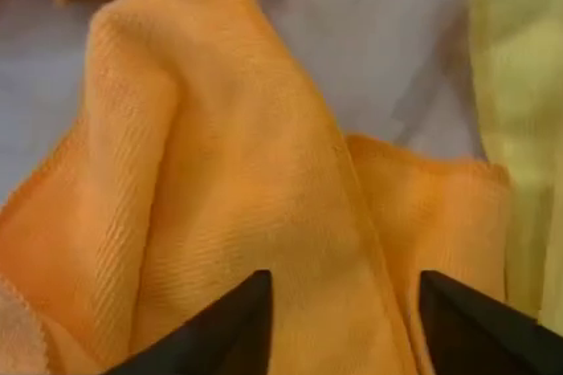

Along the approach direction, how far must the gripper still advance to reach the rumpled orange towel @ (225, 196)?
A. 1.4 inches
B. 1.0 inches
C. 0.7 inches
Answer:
A.
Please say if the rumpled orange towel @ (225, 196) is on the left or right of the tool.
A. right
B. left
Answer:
B.
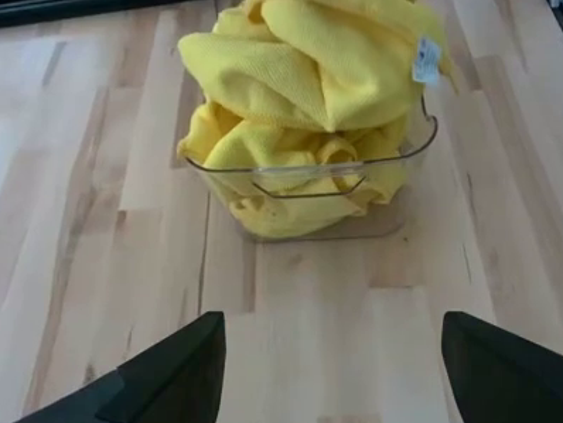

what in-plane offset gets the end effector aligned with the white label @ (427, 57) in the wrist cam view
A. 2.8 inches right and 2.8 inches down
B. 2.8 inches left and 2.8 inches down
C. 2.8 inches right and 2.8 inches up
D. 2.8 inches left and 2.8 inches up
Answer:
C.
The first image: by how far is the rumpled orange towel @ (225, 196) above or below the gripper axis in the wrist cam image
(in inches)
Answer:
0.5 inches up
